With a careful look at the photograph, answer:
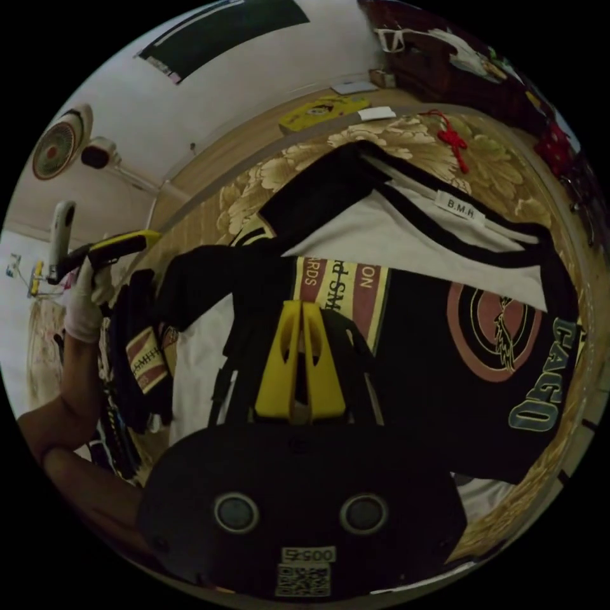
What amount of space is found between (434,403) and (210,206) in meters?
0.456

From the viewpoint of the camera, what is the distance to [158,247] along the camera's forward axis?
1.151ft

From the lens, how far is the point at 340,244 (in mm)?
186

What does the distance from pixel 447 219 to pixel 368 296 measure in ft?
0.426

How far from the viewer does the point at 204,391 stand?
230 millimetres

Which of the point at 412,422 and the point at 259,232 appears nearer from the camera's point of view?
the point at 412,422

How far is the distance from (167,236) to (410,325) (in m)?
0.517

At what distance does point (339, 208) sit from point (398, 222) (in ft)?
0.225

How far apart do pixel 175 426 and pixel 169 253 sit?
371mm

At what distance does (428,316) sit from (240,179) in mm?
357

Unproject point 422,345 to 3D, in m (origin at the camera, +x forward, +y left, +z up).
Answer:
(0.148, -0.112, -0.037)

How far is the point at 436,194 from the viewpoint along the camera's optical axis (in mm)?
145

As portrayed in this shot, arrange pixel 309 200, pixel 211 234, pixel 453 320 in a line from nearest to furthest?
pixel 453 320, pixel 309 200, pixel 211 234

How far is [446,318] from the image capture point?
0.142 m

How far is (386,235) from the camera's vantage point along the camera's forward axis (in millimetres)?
169

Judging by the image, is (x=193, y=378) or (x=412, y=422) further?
(x=193, y=378)

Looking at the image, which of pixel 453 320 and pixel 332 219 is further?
pixel 332 219

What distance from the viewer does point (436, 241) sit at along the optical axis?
0.488 feet

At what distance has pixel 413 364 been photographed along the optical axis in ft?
0.492

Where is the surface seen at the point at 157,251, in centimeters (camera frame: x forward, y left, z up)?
(35.1, 39.0, 14.6)

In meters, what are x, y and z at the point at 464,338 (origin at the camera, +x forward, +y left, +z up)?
(0.132, -0.155, -0.030)

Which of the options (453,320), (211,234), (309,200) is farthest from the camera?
(211,234)

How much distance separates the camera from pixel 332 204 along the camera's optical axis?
186 mm
